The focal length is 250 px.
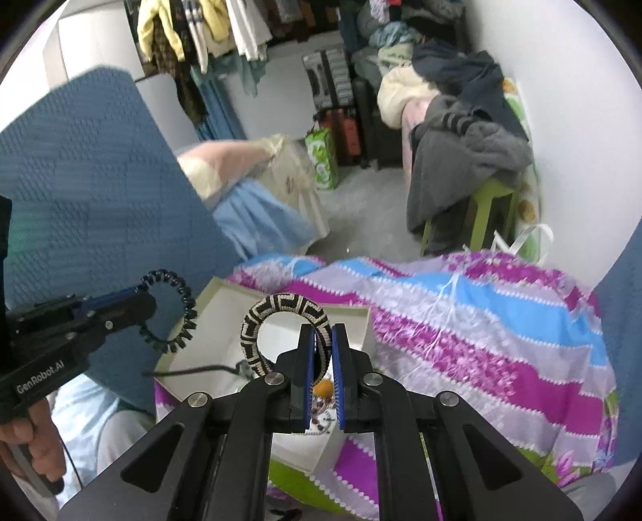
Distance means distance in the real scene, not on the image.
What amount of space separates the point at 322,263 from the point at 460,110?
61.8cm

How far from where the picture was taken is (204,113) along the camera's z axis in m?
1.308

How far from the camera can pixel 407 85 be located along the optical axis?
806mm

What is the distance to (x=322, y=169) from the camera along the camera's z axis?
1.340m

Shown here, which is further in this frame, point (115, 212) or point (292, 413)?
point (115, 212)

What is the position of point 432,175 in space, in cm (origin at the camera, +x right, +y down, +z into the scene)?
(33.5, -27.0, 63.7)

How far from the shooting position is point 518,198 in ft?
1.916

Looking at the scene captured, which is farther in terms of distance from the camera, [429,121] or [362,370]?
[429,121]

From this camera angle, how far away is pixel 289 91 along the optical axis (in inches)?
67.64

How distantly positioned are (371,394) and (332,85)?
5.122ft

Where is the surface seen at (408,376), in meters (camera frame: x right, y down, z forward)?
(0.115, 0.141, 0.279)

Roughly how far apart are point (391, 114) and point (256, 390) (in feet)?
3.961

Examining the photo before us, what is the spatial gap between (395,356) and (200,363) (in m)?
0.287

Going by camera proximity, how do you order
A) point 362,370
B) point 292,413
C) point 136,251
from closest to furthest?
point 292,413
point 362,370
point 136,251

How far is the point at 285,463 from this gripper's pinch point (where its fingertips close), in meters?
0.138

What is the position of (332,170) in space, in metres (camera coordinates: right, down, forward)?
(0.078, -0.570, 1.376)

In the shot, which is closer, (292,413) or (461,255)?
(292,413)

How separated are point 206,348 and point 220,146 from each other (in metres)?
0.408

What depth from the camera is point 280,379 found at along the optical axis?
0.077 meters

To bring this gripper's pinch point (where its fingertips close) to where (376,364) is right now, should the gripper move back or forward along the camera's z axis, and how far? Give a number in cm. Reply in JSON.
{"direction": "forward", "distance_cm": 17.6}

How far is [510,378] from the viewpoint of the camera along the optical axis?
0.771 ft

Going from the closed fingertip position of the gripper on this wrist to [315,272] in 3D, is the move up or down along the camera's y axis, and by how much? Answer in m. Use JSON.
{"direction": "up", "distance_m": 0.027}

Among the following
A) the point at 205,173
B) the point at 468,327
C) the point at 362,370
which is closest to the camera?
the point at 362,370

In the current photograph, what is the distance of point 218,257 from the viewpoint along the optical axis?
0.426 m

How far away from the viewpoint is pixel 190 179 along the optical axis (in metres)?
0.399

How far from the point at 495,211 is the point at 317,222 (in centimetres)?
65.0

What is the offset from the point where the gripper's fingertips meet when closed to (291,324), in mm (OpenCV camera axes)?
(-41, 49, 231)
